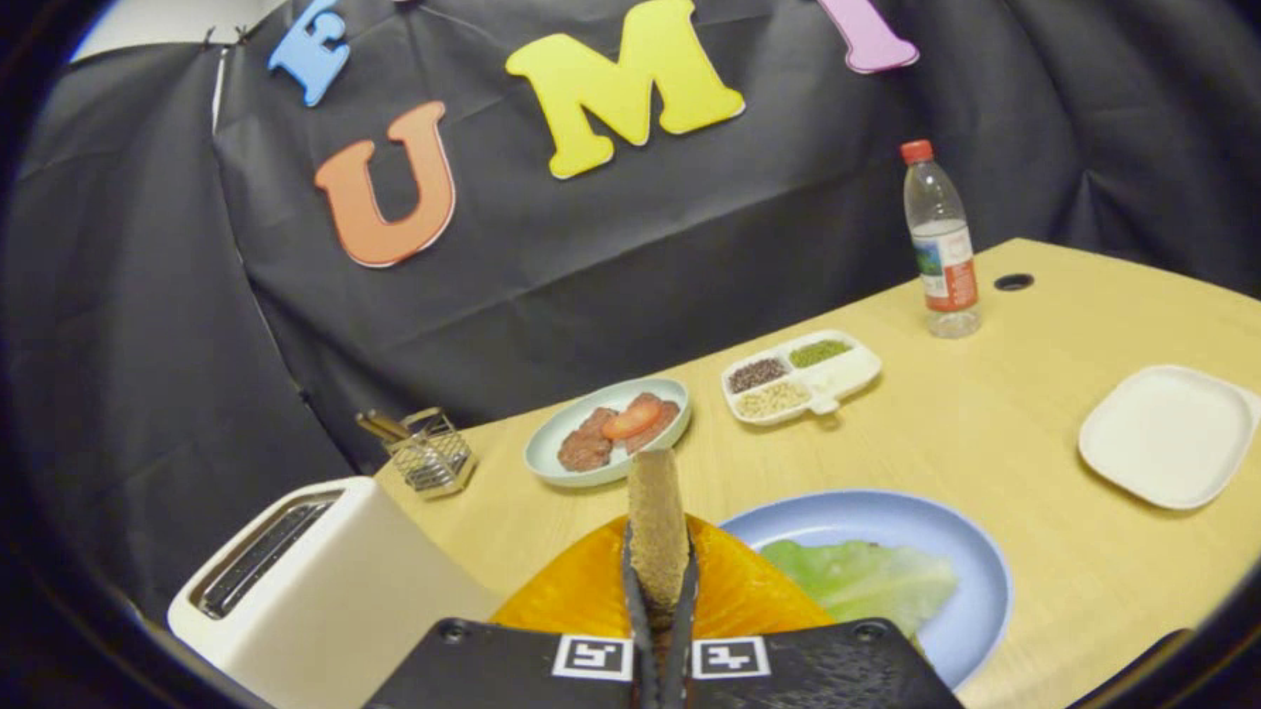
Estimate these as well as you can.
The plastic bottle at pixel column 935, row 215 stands 23.4 cm high.
